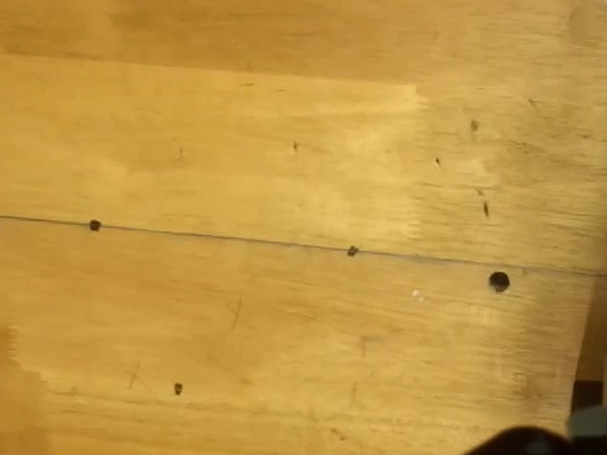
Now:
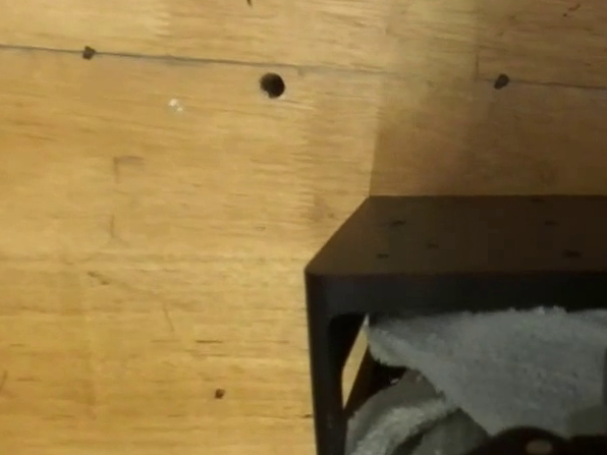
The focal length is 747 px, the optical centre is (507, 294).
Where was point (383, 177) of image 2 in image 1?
[588, 364]
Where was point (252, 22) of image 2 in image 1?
[487, 230]
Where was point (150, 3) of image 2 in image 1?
[406, 213]
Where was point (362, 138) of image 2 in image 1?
[572, 330]
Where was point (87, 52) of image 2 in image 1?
[351, 250]
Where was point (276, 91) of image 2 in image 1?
[502, 286]
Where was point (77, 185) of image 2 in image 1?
[330, 356]
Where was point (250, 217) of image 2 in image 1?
[469, 391]
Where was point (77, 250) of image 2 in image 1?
[324, 410]
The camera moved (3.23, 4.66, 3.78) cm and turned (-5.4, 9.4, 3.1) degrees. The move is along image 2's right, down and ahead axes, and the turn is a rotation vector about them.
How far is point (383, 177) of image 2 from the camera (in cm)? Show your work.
Match in image 1: (588, 364)
Lens distortion: small
Corrected for the turn = (588, 364) rotated by (5.4, -9.4, -3.1) degrees = (467, 292)
Disparity in y = 292 - 177 = 115 px
Pixels from centre = 292 - 294 = -2 px
Depth = (focal length · move down - pixels from centre · move ahead) / disparity = (747 · 4.66 - (-2) · 3.78) / 115 = (3481.02 - (-7.56)) / 115 = 3488.58 / 115 = 30.3 cm
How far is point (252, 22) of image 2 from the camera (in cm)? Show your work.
Match in image 1: (487, 230)
Lens distortion: small
Corrected for the turn = (487, 230) rotated by (5.4, -9.4, -3.1) degrees = (356, 161)
Disparity in y = 161 - 22 = 139 px
Pixels from centre = 161 - 294 = -133 px
Depth = (focal length · move down - pixels from centre · move ahead) / disparity = (747 · 4.66 - (-133) · 3.78) / 139 = (3481.02 - (-502.74)) / 139 = 3983.76 / 139 = 28.7 cm
